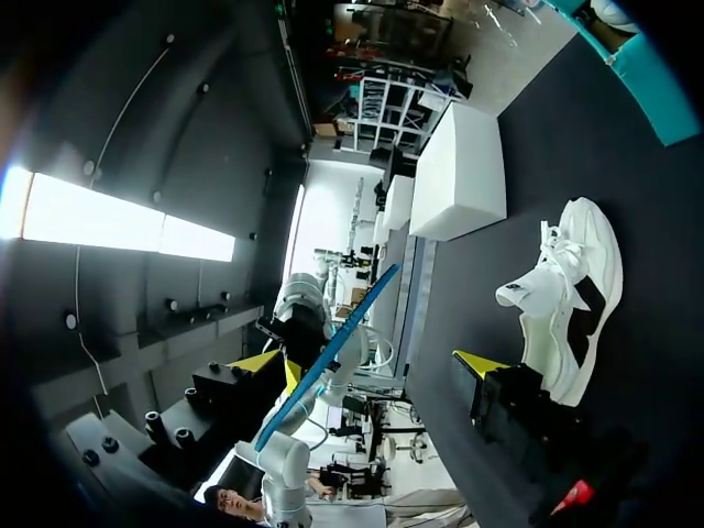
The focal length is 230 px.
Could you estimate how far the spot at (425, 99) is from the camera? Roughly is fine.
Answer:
The z-distance from the camera to the spot at (425, 99) is 2.6 m.
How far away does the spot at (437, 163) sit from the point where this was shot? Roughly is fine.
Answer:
Measured from the camera, the spot at (437, 163) is 0.6 m away.
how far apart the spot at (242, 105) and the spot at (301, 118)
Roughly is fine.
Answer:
The direct distance between the spot at (242, 105) and the spot at (301, 118) works out to 1.7 m.
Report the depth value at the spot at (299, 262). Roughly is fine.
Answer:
From the viewpoint of this photo, the spot at (299, 262) is 4.8 m away.
